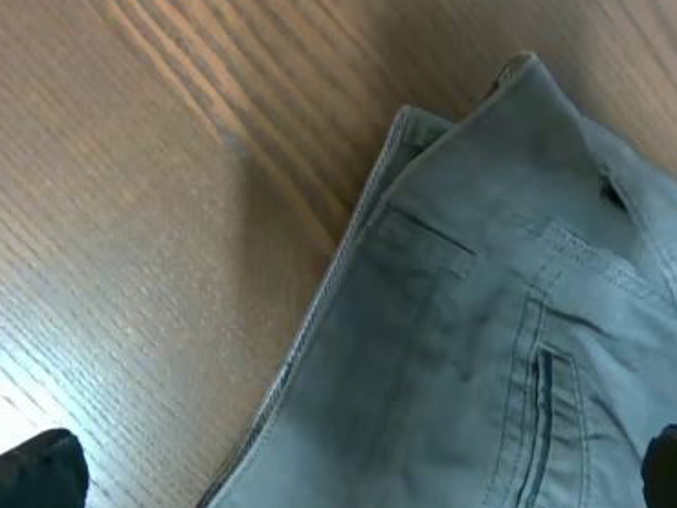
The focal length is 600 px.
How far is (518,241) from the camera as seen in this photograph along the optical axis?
284 millimetres

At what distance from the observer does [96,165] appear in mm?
239

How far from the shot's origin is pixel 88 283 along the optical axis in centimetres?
23.7

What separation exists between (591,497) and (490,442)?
0.064 metres

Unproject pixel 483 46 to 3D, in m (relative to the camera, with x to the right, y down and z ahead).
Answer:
(0.070, -0.099, 0.281)

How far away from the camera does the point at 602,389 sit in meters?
0.298

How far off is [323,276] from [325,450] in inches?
2.97

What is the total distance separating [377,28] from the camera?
26.9 cm

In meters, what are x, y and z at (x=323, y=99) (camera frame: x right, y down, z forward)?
(-0.006, -0.068, 0.262)

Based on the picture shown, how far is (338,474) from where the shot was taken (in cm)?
26.0

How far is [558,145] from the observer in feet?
0.894

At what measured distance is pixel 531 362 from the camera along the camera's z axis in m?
0.287

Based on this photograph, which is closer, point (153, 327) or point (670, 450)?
point (670, 450)

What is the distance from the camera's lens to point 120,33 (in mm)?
242

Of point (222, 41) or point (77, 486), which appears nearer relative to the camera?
point (77, 486)

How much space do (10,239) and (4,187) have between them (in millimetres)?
20

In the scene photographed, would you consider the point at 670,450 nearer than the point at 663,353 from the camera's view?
Yes

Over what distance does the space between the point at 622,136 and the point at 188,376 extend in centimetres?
24.1

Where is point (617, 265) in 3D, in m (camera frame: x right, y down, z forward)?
(0.142, 0.006, 0.295)

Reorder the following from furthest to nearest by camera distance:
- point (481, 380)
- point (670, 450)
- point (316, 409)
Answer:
1. point (481, 380)
2. point (316, 409)
3. point (670, 450)

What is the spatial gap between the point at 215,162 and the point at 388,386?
12.3 cm

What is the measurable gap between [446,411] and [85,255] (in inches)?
6.69

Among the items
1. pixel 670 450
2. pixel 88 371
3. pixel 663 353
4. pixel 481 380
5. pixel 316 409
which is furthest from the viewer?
pixel 663 353
